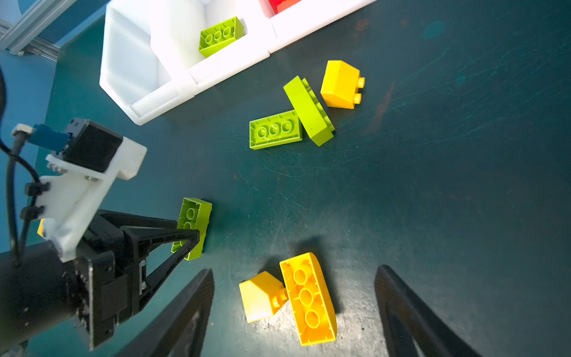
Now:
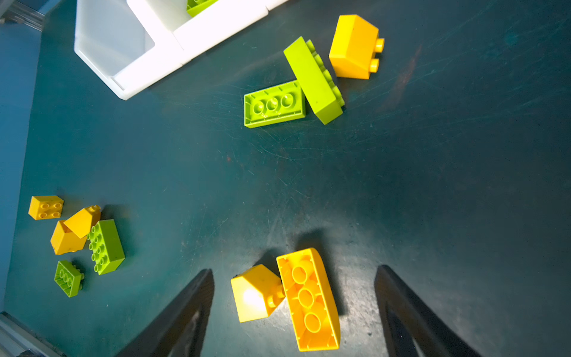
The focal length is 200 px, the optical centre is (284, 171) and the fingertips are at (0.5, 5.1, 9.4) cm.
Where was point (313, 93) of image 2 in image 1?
[308, 120]
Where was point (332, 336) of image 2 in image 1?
[330, 329]
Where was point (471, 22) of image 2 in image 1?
[431, 66]
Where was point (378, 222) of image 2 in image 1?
[366, 229]
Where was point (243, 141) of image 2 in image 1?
[248, 161]
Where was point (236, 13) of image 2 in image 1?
[243, 55]
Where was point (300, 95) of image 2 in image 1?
[297, 122]
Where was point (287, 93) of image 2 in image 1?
[286, 120]
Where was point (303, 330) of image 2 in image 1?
[304, 327]
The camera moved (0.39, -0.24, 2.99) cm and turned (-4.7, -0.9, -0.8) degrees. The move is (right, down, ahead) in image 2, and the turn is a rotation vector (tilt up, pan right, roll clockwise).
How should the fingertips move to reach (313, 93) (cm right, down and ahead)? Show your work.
Match in image 1: (308, 120)
Lens distortion: small
Without the rotation = (308, 120) rotated by (4.7, 0.9, 0.8) degrees = (313, 102)
Parallax in y = 102 - 93 = 9 px, too small to triangulate
Depth ~ 16.3 cm
Right of the camera ~ 2.4 cm
Down from the camera ~ -5.9 cm
Offset = (right, down, depth) - fingertips = (2.4, -5.9, 16.3) - (0.5, 5.1, 9.4) = (1.9, -11.0, 6.9) cm
Between the fingers? no
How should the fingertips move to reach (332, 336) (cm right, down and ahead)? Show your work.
Match in image 1: (330, 329)
Lens distortion: small
Without the rotation = (330, 329) rotated by (4.7, 0.9, 0.8) degrees = (329, 305)
Parallax in y = 305 - 336 = -31 px
Pixels from centre = 305 - 171 = 134 px
Depth = (focal length * move down - pixels from centre * move ahead) / parallax = (200 * (-0.24) - 134 * 2.99) / (-31) = (-48 - 400.66) / (-31) = -448.66 / (-31) = 14.5 cm
Right of the camera ~ 3.5 cm
Down from the camera ~ 11.2 cm
Offset = (right, down, depth) - fingertips = (3.5, 11.2, 14.5) - (0.5, 5.1, 9.4) = (3.0, 6.1, 5.1) cm
Between the fingers? no
